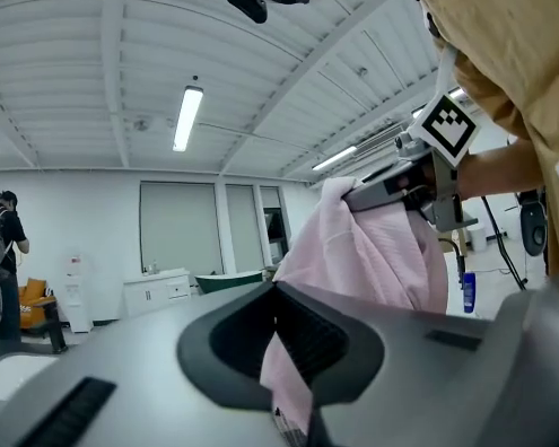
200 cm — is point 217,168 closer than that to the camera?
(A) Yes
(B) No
B
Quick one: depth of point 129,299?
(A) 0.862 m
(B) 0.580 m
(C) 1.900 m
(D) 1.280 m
C
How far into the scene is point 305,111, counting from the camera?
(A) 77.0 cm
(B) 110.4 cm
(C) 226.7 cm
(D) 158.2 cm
C
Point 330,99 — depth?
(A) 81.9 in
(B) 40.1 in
A
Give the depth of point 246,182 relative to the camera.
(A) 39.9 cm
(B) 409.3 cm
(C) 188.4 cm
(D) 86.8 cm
B
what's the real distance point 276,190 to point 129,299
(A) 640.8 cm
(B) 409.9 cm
B
